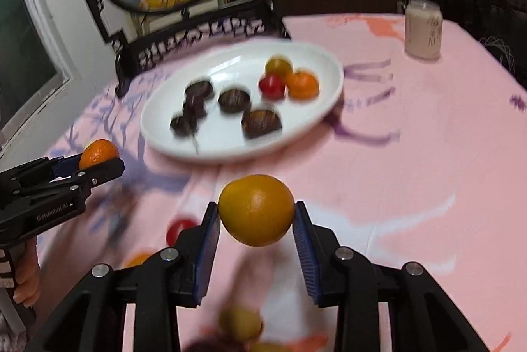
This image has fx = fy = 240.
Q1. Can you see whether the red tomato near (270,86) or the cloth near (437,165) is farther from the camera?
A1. the red tomato

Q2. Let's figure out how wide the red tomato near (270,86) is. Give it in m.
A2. 0.030 meters

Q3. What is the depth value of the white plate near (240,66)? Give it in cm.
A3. 36.4 centimeters

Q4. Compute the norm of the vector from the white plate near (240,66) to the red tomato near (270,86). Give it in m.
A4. 0.121 meters

